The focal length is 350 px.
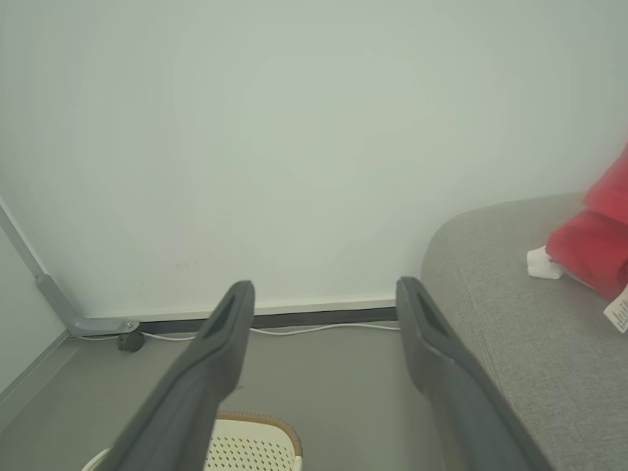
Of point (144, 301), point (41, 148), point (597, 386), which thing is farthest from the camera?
point (144, 301)

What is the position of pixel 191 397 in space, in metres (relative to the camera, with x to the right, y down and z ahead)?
(-0.024, 0.032, 0.067)

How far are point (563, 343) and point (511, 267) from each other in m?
0.123

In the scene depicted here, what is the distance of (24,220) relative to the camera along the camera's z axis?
2.893 ft

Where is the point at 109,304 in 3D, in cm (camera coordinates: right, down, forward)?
(-59.4, 19.8, 100.4)

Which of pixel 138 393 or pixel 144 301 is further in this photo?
pixel 144 301

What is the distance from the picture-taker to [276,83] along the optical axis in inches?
26.00

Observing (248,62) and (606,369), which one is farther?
(248,62)

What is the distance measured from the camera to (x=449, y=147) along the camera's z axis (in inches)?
26.64

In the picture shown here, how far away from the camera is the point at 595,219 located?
28.2 cm

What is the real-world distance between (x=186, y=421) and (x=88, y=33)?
2.686 ft

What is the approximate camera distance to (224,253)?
0.869 metres

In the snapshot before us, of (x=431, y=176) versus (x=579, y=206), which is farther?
(x=431, y=176)

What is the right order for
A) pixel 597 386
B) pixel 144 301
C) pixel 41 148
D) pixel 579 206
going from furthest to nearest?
pixel 144 301, pixel 41 148, pixel 579 206, pixel 597 386

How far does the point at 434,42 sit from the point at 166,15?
462 millimetres

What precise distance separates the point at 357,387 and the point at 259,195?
465 mm

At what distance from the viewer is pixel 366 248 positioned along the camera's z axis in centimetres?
81.3

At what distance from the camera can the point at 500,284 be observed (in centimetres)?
37.3

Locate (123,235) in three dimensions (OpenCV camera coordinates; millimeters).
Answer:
(-476, -1, 877)

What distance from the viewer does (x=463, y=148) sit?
67.5 centimetres

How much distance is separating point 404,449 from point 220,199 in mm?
621

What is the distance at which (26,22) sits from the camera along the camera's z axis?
0.655 meters

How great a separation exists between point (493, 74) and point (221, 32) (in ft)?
1.565
